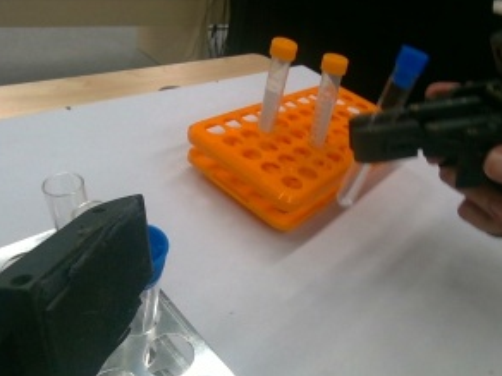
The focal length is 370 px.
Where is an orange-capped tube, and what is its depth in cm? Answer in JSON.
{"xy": [282, 50], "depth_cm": 29.8}
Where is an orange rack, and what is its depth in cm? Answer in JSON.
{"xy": [279, 174], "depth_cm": 30.3}
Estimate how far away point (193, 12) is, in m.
1.735
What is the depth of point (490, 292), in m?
0.329
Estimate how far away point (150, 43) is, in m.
2.033
